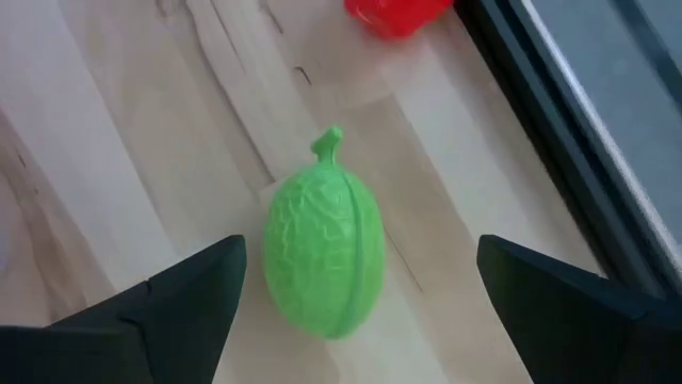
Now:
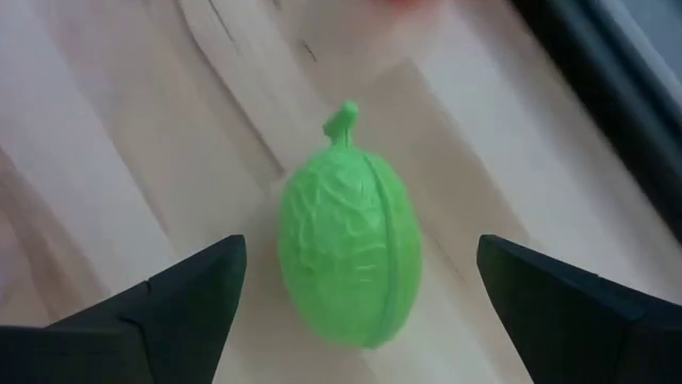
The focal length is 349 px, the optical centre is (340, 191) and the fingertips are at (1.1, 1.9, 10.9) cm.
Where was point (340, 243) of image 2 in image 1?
[316, 245]
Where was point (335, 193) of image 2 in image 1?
[316, 203]
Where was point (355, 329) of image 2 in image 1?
[323, 320]
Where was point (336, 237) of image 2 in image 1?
[313, 239]
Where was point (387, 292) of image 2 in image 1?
[352, 290]
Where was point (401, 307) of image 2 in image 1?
[362, 303]
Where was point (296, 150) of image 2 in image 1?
[285, 162]
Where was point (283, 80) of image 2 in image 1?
[280, 98]
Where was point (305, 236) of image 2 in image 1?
[287, 236]
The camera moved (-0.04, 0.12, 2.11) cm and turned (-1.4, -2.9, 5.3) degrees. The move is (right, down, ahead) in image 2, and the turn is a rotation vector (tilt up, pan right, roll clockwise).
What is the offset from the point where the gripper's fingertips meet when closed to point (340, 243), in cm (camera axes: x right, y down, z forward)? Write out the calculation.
Same point in image 1: (316, 245)
Lens distortion: small
Corrected for the turn = (316, 245) rotated by (1.4, 2.9, -5.3) degrees = (338, 237)
Disparity in y = 237 - 243 = -6 px, too small to triangulate
Depth: about 10.5 cm
Right of the camera = (x - centre x) * depth / focal length = (340 - 340) * 10.5 / 349 = 0.0 cm
Down from the camera = (y - centre y) * depth / focal length = (243 - 191) * 10.5 / 349 = 1.6 cm
Offset = (right, down, depth) - fingertips = (0.0, 1.6, 10.5) - (1.1, 1.9, 10.9) = (-1.1, -0.3, -0.4) cm
Between the fingers? yes
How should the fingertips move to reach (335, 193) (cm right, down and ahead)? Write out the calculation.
Same point in image 1: (316, 203)
Lens distortion: small
Corrected for the turn = (316, 203) rotated by (1.4, 2.9, -5.3) degrees = (334, 196)
Disparity in y = 196 - 193 = 3 px, too small to triangulate
Depth: about 11.0 cm
Right of the camera = (x - centre x) * depth / focal length = (335 - 340) * 11.0 / 349 = -0.2 cm
Down from the camera = (y - centre y) * depth / focal length = (193 - 191) * 11.0 / 349 = 0.1 cm
Offset = (right, down, depth) - fingertips = (-0.2, 0.1, 11.0) - (1.1, 1.9, 10.9) = (-1.3, -1.8, 0.1) cm
Between the fingers? maybe
